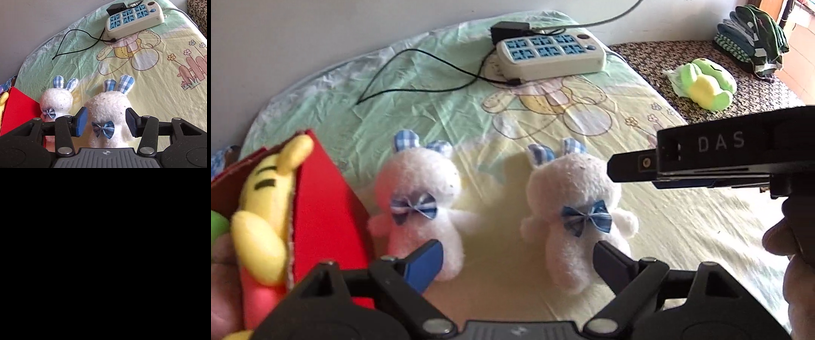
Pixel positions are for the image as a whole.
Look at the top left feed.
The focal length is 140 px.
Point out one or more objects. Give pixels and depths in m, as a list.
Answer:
- container (17, 113): 0.277 m

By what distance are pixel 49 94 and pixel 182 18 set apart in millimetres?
387

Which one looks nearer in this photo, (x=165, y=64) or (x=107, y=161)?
(x=107, y=161)

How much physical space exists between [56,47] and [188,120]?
0.554 m

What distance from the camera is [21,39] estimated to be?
2.117 feet

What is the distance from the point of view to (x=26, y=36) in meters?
0.636

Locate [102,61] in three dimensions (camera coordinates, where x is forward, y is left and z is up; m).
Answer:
(0.372, 0.003, 0.061)

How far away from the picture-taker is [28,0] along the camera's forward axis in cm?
48.6

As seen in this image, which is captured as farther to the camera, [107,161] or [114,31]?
[114,31]

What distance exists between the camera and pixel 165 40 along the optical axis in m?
0.298

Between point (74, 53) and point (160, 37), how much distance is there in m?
0.284

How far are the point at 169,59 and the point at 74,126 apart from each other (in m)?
0.246

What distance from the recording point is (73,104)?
34.1 centimetres

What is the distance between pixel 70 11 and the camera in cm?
56.4

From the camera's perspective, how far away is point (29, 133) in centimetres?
7.8

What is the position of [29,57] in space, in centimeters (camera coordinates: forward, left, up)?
(69.5, 41.2, 14.5)

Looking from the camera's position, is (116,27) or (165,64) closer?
(165,64)

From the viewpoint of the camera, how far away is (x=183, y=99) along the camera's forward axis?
21.2 centimetres
